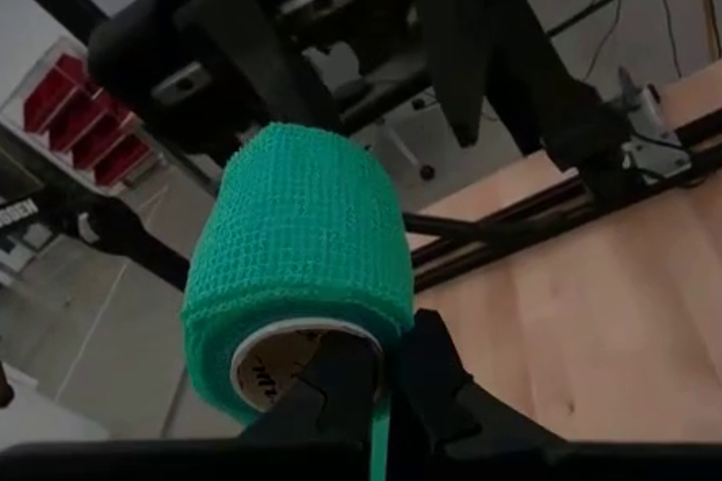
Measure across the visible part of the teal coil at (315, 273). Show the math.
Physical size ~ 4.4 cm
Opposite edges: (191, 273), (411, 273)
Size in pixels = 411 - 191 = 220 px
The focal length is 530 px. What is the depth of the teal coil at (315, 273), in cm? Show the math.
Depth = focal length * physical size / size in pixels = 530 * 4.4 / 220 = 10.6 cm
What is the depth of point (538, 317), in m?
0.648
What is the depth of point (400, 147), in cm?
255.2
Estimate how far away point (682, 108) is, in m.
0.679
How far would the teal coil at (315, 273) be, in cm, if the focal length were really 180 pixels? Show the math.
Depth = focal length * physical size / size in pixels = 180 * 4.4 / 220 = 3.6 cm
